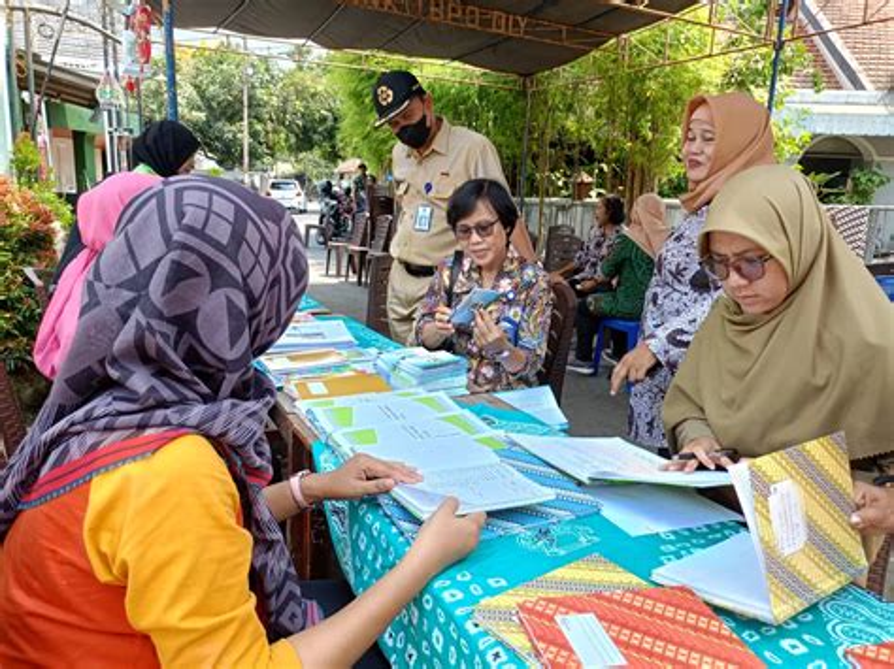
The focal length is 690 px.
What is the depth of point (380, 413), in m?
1.718
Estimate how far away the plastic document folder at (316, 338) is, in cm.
265.4
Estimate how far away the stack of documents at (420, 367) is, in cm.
211.5
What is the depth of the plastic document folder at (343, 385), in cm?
205.5
